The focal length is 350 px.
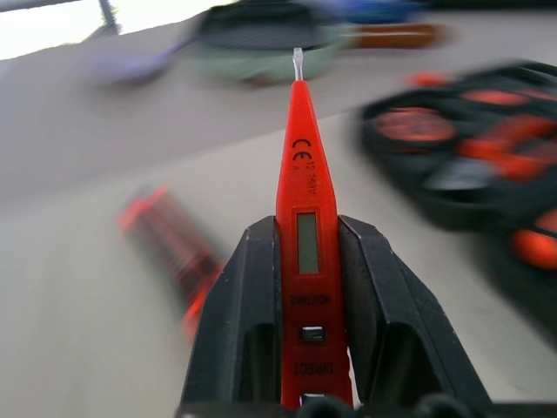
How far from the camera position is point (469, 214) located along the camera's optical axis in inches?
8.51

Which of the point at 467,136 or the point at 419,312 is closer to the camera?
the point at 419,312

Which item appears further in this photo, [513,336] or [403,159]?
[403,159]

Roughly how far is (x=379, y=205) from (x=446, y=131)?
8.7 centimetres

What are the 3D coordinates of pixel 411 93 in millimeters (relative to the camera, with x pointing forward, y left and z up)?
(316, -122, 108)

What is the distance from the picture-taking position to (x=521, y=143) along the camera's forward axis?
25.6 centimetres

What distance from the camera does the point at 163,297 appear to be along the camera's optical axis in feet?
0.716

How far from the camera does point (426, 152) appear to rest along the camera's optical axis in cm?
26.0

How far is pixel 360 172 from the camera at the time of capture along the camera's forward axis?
0.281m

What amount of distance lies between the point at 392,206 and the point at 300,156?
17.3 cm

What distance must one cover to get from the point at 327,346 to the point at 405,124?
0.243 meters

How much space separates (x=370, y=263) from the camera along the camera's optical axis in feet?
0.230

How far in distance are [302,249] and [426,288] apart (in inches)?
1.17

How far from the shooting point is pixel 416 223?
237mm

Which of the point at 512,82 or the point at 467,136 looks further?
the point at 512,82

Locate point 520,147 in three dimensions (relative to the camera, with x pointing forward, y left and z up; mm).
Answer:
(253, -179, 46)

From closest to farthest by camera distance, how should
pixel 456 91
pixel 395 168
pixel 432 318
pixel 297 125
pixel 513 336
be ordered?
1. pixel 432 318
2. pixel 297 125
3. pixel 513 336
4. pixel 395 168
5. pixel 456 91

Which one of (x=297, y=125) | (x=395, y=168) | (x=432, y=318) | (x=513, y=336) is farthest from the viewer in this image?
(x=395, y=168)

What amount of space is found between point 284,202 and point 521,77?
363 mm

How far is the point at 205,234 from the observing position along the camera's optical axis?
0.254 metres

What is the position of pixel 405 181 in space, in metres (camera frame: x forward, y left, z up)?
(0.242, -0.089, 0.020)

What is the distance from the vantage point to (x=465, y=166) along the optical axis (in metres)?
0.244
